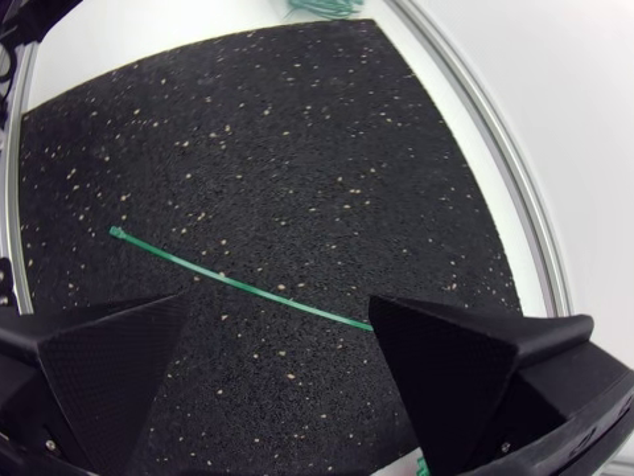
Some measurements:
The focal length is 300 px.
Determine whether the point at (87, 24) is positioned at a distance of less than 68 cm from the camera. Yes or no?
Yes

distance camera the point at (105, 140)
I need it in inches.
10.8 in

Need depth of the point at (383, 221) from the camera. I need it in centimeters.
33.1 cm

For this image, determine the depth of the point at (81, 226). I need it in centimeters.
25.2 cm

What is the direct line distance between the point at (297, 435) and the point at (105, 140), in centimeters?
39.5 cm

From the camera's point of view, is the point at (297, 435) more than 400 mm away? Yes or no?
No

